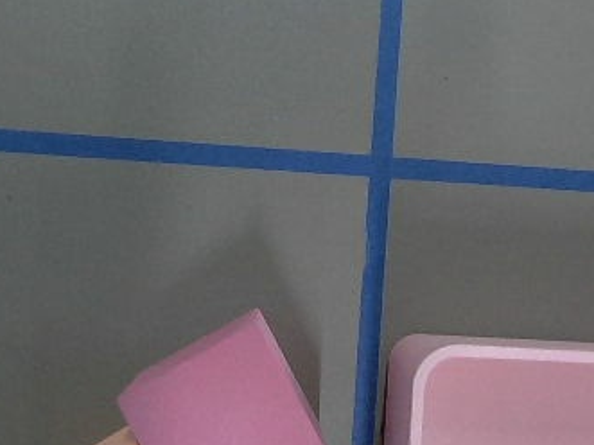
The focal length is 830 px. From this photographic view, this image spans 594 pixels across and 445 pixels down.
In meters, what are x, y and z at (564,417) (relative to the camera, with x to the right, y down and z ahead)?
(0.123, 0.089, 0.383)

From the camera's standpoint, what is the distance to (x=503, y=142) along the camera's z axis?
0.384 metres

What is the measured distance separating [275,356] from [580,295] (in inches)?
6.48

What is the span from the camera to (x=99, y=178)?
14.74 inches

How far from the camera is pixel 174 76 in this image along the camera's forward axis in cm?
37.6

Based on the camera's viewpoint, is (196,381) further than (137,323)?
No

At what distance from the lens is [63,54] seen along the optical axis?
37.3cm

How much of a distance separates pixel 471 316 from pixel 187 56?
0.581 feet

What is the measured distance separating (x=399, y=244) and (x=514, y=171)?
0.064 metres

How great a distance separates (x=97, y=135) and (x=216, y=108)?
0.178ft

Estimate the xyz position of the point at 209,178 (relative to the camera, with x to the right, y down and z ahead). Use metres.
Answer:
(-0.040, -0.020, 0.377)

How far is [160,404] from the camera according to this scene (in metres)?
0.299

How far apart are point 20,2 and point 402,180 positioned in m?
0.191

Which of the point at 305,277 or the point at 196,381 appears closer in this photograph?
the point at 196,381

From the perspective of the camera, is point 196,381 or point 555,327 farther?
point 555,327

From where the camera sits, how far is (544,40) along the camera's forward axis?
38.6 cm

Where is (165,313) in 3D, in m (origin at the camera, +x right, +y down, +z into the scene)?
(-0.059, 0.040, 0.376)

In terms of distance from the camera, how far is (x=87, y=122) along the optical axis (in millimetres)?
374

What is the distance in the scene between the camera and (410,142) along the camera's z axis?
382mm

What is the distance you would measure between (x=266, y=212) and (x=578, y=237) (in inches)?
5.79

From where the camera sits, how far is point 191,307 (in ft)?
1.235
